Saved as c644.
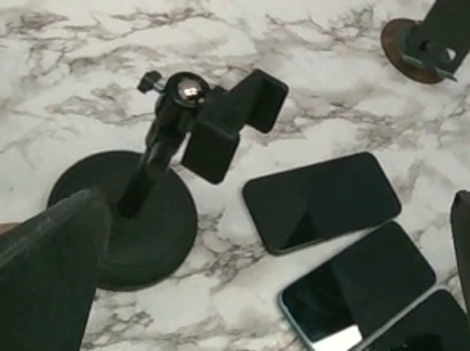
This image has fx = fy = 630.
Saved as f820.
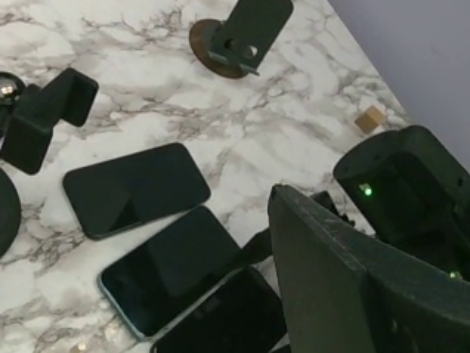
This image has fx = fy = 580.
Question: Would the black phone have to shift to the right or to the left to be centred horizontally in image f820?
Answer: right

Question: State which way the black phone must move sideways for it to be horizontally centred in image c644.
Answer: left

